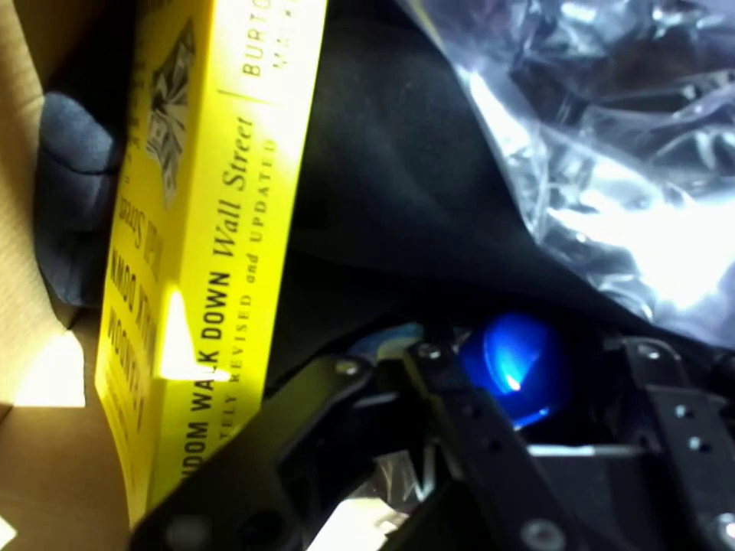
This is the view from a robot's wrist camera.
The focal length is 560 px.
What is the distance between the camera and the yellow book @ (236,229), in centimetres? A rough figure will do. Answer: 17
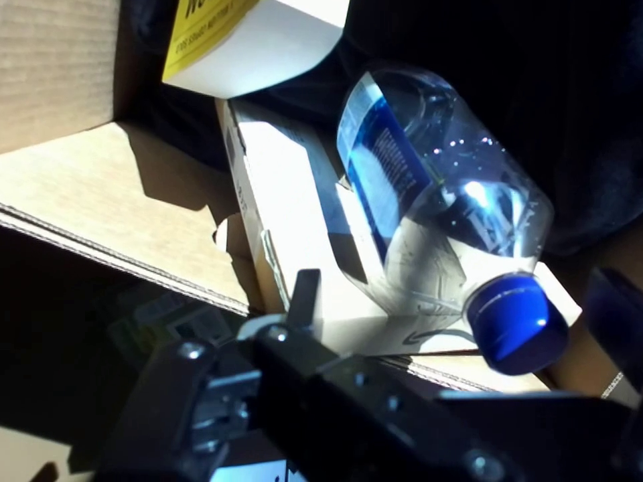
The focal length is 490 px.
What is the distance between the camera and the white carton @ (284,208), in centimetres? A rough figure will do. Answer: 24
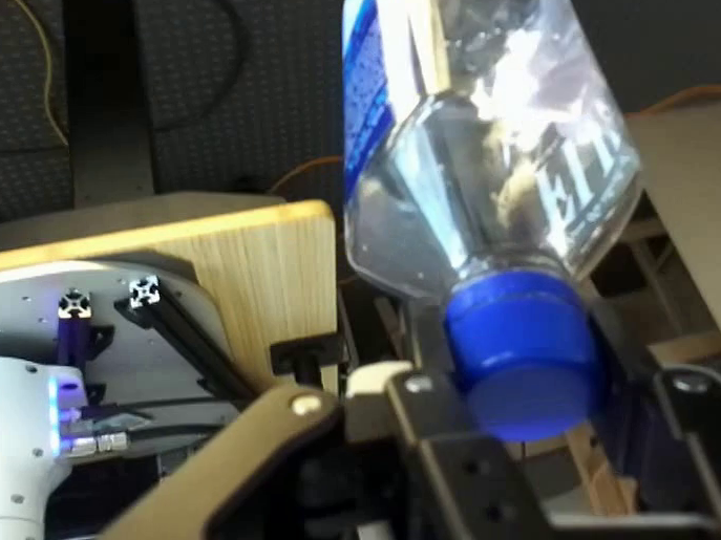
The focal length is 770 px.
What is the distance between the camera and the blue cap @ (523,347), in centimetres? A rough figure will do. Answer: 14
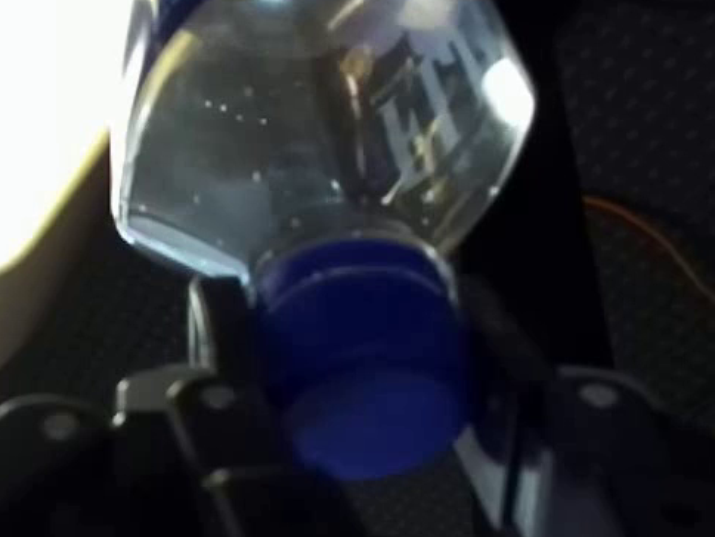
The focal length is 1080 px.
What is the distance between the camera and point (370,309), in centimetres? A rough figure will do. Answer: 15
